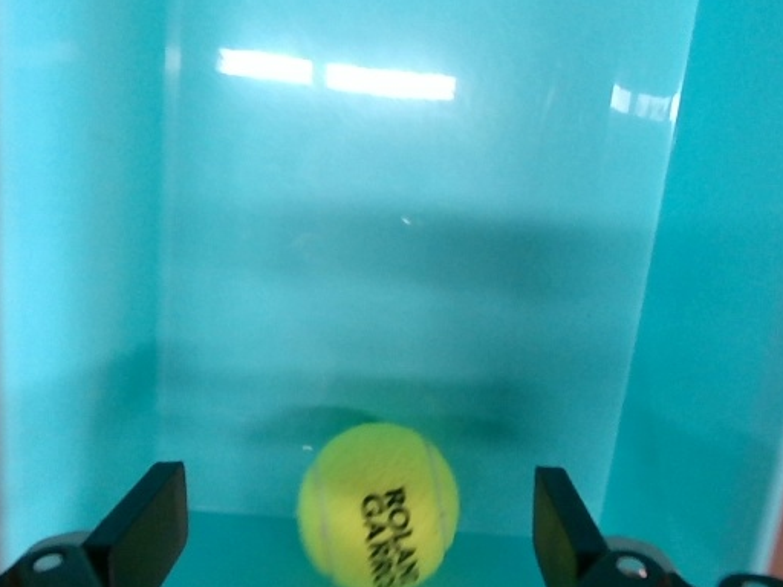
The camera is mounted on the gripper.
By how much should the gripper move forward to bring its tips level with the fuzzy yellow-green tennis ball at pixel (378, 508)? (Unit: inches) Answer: 2.4
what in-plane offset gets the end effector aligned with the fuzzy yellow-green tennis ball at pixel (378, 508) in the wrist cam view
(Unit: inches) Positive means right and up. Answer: +0.1, -1.6
